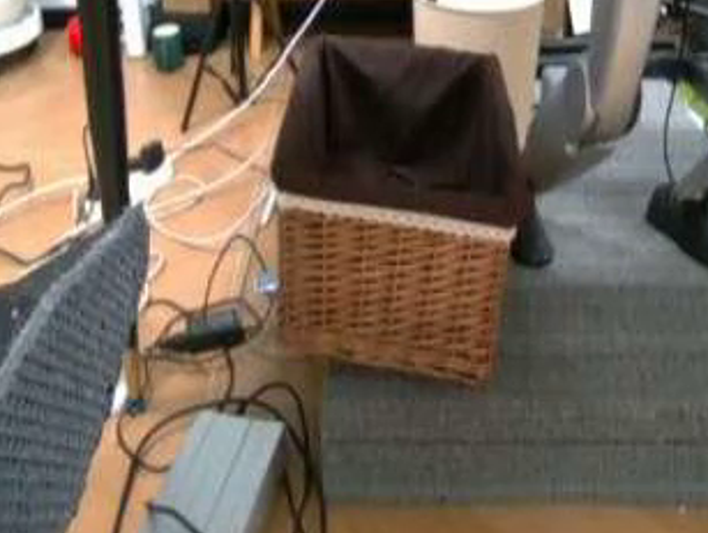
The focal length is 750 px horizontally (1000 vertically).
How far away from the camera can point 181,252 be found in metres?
1.521

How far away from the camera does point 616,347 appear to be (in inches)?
41.48

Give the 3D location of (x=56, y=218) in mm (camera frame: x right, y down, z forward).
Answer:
(-637, -82, 1633)

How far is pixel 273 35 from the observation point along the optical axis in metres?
2.373

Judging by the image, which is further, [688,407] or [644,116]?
[644,116]

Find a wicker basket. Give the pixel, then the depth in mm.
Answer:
(397, 222), 921 mm

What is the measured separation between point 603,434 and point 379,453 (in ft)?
0.962

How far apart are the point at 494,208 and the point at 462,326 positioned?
0.136m

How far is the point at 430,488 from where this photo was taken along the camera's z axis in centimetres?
100.8

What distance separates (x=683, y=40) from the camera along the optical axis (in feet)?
6.331

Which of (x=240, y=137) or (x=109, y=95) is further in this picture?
(x=240, y=137)

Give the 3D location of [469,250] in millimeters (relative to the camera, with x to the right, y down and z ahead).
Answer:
(148, -17, 934)

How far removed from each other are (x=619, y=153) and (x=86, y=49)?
105.5 cm

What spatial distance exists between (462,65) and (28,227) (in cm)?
96.0

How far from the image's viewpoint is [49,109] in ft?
6.854

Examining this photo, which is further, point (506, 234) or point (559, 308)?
point (559, 308)

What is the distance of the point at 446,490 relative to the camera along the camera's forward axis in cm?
100.7

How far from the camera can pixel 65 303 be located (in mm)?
93
